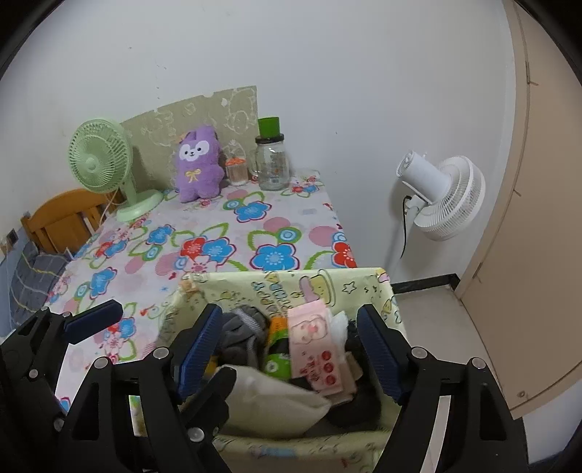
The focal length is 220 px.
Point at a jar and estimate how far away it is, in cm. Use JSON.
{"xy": [272, 164], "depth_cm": 51.8}
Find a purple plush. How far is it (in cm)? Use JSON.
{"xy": [199, 165], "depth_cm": 52.7}
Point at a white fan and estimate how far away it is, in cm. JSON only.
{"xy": [442, 196], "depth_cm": 51.9}
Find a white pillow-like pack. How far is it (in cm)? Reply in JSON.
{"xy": [273, 403], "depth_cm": 12.3}
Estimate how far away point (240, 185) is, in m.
0.612
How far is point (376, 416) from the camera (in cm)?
14.5
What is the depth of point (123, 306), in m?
0.293
